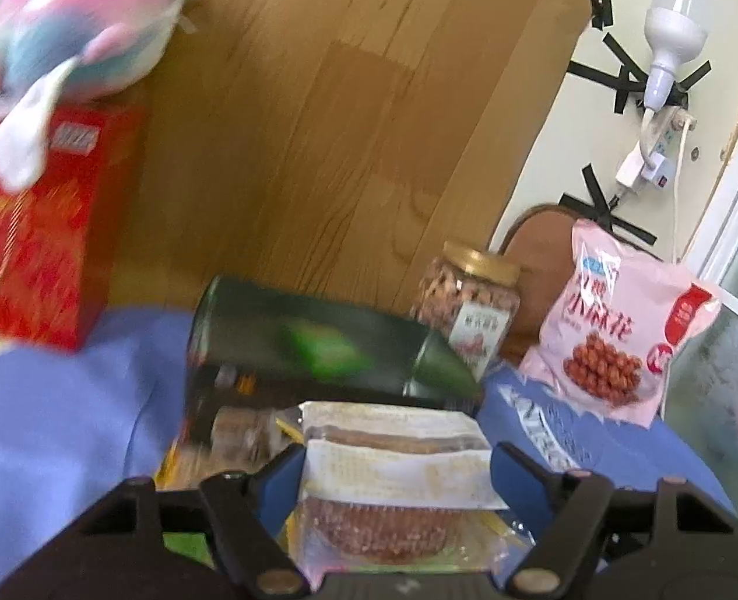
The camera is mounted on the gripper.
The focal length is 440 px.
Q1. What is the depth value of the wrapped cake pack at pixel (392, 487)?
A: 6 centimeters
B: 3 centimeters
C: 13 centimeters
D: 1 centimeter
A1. C

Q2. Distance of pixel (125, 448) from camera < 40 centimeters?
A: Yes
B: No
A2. A

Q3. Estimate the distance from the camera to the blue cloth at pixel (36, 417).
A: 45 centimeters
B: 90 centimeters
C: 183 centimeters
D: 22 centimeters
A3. D

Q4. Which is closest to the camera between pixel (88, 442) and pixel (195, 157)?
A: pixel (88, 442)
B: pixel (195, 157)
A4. A

